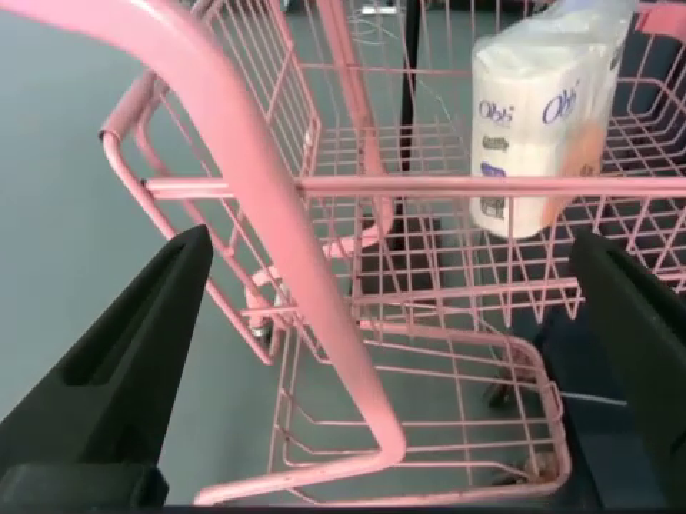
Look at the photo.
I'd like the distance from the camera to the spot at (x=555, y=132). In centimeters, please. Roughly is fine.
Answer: Its depth is about 35 cm.
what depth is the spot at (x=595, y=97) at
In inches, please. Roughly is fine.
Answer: That's 15 in.
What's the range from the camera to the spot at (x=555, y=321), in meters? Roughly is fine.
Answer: Its depth is about 0.90 m.
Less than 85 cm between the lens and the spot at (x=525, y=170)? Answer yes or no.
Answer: yes
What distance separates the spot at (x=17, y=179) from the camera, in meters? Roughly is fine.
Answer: The depth is 1.38 m.
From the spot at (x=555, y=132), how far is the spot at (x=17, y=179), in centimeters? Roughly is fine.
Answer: They're about 150 cm apart.
